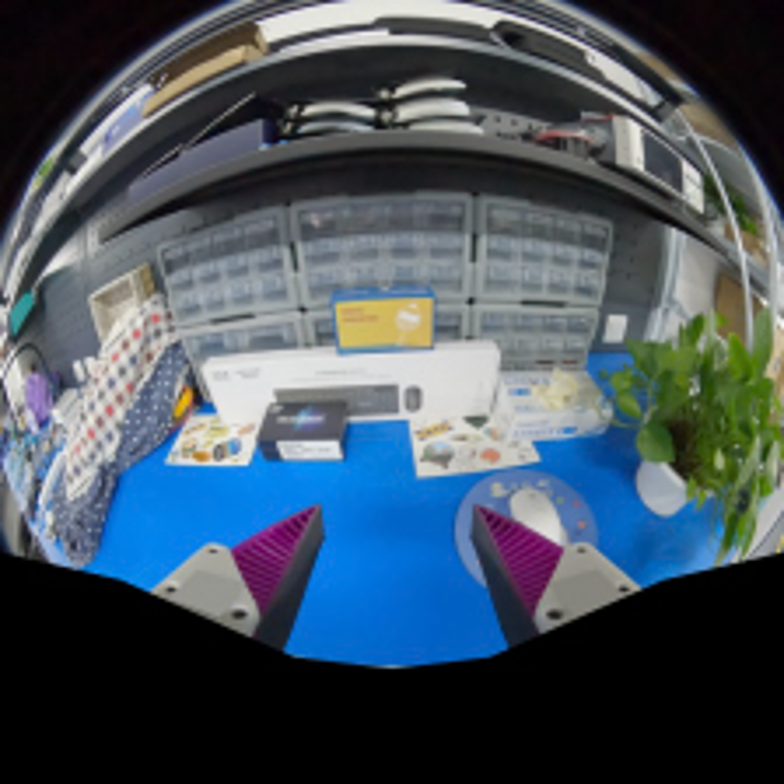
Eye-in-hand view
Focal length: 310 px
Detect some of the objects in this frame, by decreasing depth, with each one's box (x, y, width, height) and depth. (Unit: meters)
clear plastic drawer cabinet: [472, 304, 126, 67], 0.534 m
sticker sheet: [168, 416, 91, 50], 0.525 m
white electronic device: [203, 340, 297, 84], 0.505 m
sticker sheet: [410, 416, 129, 64], 0.496 m
small black box: [259, 402, 87, 60], 0.468 m
cardboard box: [497, 371, 115, 70], 0.458 m
clear plastic drawer cabinet: [158, 206, 140, 120], 0.445 m
yellow and blue box: [332, 287, 102, 67], 0.442 m
clear plastic drawer cabinet: [476, 196, 136, 108], 0.434 m
clear plastic drawer cabinet: [290, 192, 182, 116], 0.427 m
white computer mouse: [508, 486, 59, 60], 0.378 m
round mouse pad: [455, 469, 143, 115], 0.358 m

